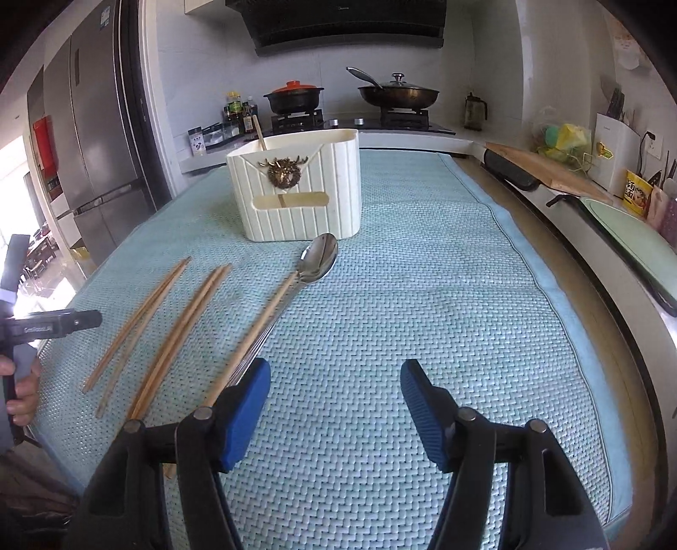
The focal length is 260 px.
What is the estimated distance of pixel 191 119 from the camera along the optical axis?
30.86 inches

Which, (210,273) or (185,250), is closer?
(210,273)

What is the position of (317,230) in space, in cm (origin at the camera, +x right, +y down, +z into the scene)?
(-2.1, -7.9, 32.4)

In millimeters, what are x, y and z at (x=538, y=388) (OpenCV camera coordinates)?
(168, 79, 154)

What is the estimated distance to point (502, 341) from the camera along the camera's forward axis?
7.65 inches

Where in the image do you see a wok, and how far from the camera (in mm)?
[397, 95], 712 mm

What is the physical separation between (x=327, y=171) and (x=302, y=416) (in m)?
0.243

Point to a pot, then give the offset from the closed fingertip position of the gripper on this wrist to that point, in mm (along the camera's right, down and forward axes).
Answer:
(294,99), offset (-159, -798, 680)

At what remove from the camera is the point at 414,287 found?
0.258 metres

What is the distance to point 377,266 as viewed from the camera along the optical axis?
0.935ft

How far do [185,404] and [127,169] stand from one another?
3.627ft

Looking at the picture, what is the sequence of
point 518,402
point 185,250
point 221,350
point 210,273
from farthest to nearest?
point 185,250 > point 210,273 > point 221,350 > point 518,402

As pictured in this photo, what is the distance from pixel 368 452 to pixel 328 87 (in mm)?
1423

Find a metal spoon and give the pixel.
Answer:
(319,258)

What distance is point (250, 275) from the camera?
0.289 metres

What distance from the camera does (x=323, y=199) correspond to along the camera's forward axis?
294mm

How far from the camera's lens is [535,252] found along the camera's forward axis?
0.288 metres

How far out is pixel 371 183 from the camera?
19.28 inches

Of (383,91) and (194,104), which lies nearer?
(383,91)

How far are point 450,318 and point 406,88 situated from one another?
0.891 meters

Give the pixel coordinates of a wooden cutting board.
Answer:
(546, 169)

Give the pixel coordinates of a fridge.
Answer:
(97, 139)

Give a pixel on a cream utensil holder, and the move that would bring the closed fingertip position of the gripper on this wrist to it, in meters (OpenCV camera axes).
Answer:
(296, 199), offset (-0.047, -0.149, 0.168)
